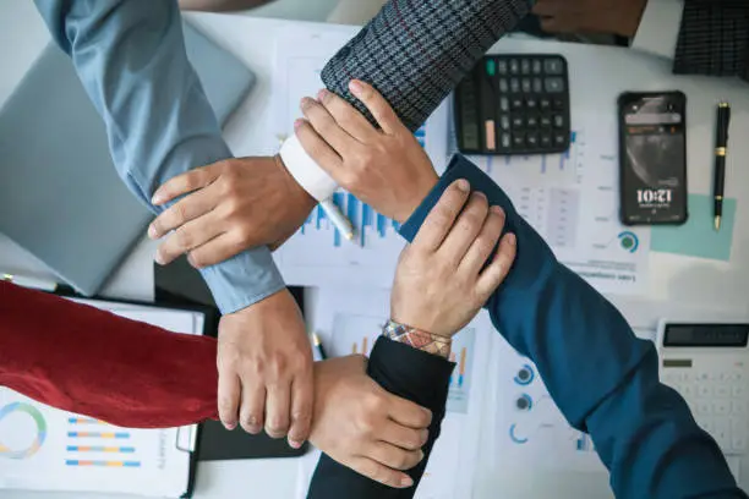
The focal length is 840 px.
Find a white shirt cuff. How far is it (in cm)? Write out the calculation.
Position in the image: (306, 170)
Edges: (284, 141), (328, 197)
Span in pixels = √((328 - 284)² + (197 - 141)²) = 71 px
Physical span ≈ 7.4 cm
Distance from the camera = focal length · physical span / span in pixels = 840 · 7.4 / 71 = 87.5 cm
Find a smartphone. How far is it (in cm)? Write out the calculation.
Position in the image: (652, 158)
Edges: (652, 93), (652, 224)
Span in pixels = 224 - 93 = 131 px
Physical span ≈ 15.2 cm
Distance from the camera = focal length · physical span / span in pixels = 840 · 15.2 / 131 = 97.5 cm
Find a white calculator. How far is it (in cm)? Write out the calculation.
Position in the image: (710, 377)
Edges: (687, 323), (743, 454)
Span in pixels = √((743 - 687)² + (454 - 323)²) = 142 px
Physical span ≈ 16.7 cm
Distance from the camera = focal length · physical span / span in pixels = 840 · 16.7 / 142 = 98.8 cm
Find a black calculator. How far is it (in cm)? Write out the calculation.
Position in the image: (514, 105)
Edges: (455, 124), (568, 88)
Span in pixels = √((568 - 455)² + (124 - 88)²) = 119 px
Physical span ≈ 13.3 cm
Distance from the camera = focal length · physical span / span in pixels = 840 · 13.3 / 119 = 93.9 cm
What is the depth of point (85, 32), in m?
0.802
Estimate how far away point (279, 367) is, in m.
0.836
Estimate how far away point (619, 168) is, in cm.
97.5
